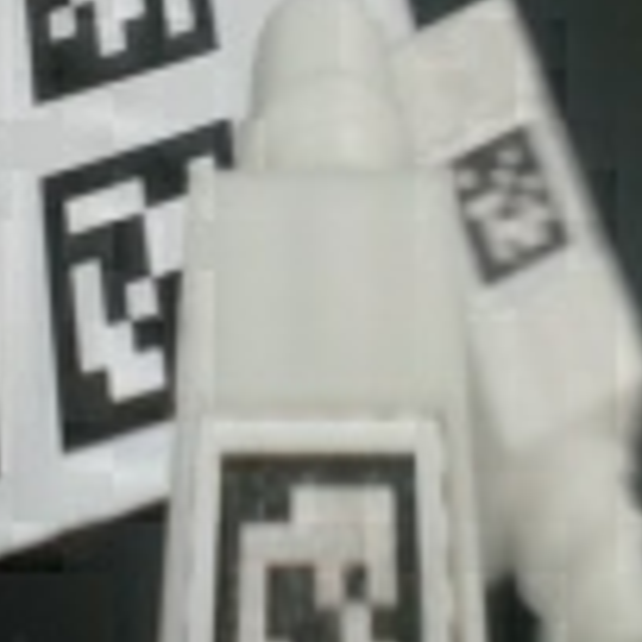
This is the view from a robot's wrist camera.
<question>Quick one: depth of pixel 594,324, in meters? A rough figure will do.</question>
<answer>~0.19 meters</answer>
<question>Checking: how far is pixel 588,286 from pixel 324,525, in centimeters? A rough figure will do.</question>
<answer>~12 centimeters</answer>
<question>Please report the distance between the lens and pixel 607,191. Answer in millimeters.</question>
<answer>~243 millimeters</answer>
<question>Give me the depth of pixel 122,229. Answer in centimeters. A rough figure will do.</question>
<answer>~23 centimeters</answer>
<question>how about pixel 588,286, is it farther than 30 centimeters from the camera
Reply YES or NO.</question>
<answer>NO</answer>
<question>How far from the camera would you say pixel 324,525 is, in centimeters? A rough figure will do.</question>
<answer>~9 centimeters</answer>
